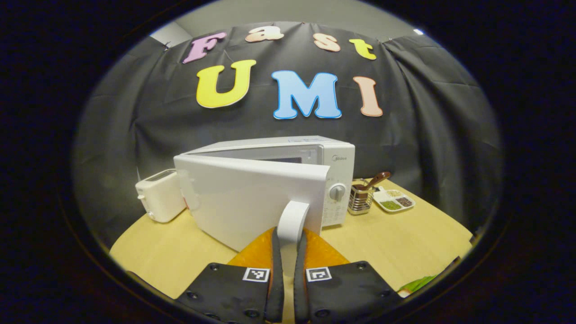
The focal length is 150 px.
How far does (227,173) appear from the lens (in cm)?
16.9

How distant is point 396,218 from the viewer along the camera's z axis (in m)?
0.37

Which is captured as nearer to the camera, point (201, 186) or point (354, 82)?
point (201, 186)

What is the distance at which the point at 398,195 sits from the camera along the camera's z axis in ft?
1.62

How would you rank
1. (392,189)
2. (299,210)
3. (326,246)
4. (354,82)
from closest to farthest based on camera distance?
1. (326,246)
2. (299,210)
3. (392,189)
4. (354,82)

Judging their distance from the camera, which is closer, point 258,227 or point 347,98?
point 258,227

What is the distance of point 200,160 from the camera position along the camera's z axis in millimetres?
196

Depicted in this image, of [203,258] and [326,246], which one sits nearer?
[326,246]

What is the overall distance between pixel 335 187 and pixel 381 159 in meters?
0.64

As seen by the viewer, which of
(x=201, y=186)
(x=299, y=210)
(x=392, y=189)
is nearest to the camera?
(x=299, y=210)

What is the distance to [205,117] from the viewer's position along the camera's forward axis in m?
0.62

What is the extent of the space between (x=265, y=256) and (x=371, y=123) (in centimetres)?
89.7

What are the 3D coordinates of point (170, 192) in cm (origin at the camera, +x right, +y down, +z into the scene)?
(-47.1, 12.9, 42.4)

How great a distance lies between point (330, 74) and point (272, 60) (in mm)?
346

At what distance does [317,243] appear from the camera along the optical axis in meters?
0.10

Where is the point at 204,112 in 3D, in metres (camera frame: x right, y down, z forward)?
(-0.437, -0.309, 0.614)

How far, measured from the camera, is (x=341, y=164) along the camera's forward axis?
1.043 feet

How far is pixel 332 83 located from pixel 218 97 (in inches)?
25.12

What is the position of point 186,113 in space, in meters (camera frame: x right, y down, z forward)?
(-0.551, -0.313, 0.591)

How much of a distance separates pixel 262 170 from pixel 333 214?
313 mm

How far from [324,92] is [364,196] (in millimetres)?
628

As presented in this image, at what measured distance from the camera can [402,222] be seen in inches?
13.37

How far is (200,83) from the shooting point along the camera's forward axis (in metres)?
0.57
